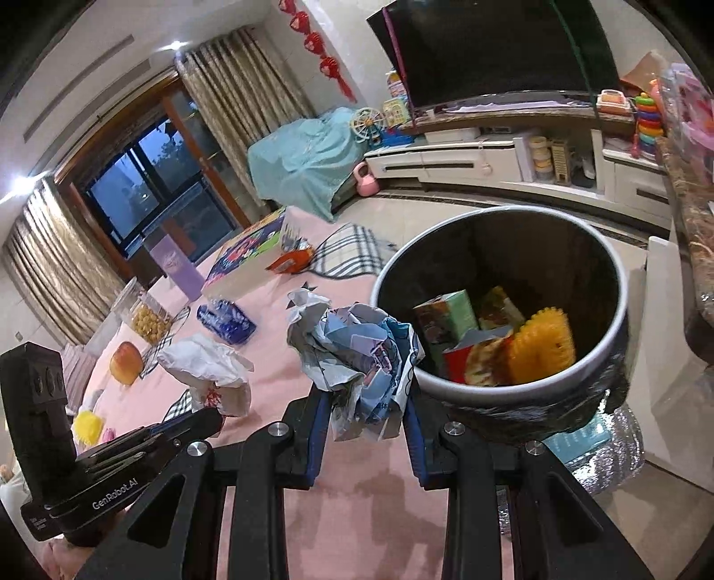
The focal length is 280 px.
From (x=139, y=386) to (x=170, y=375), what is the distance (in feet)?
0.476

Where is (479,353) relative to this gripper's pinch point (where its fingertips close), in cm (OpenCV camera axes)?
(9.0, -0.2, 7.1)

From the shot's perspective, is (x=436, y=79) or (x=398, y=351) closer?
(x=398, y=351)

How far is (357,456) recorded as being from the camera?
6.35 inches

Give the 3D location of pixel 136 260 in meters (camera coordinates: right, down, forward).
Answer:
(-3.108, -0.665, 2.781)

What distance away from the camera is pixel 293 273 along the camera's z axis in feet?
1.274

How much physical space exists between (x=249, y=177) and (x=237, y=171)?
0.137m

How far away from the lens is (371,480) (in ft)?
0.477

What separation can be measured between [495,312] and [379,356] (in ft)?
0.703

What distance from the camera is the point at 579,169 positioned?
784mm

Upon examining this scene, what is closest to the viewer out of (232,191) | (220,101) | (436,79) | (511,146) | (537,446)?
(537,446)

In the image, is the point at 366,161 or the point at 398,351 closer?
the point at 398,351

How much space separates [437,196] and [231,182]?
203.0cm

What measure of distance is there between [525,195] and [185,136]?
2.801 metres

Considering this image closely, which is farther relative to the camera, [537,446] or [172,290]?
[172,290]

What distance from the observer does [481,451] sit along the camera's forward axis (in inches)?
2.48

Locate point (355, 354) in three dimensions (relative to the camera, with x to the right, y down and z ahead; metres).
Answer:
(-0.003, 0.016, 0.101)

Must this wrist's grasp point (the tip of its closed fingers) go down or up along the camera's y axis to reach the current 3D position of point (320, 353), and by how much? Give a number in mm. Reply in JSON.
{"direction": "up", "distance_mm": 20}

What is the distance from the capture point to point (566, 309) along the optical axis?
0.210m

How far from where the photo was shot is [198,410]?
15.1 cm

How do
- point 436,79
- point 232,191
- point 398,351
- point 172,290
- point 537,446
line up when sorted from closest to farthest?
point 537,446, point 398,351, point 172,290, point 436,79, point 232,191

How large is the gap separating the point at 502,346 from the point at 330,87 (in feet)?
8.151

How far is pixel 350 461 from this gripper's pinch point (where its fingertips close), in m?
0.070

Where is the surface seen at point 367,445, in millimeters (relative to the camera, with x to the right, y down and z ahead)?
(2, 88, 164)

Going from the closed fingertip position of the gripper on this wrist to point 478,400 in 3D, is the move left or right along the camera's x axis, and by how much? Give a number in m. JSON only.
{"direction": "right", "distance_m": 0.056}

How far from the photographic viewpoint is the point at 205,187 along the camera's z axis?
313.1 centimetres

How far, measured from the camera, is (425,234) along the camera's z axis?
0.847 feet
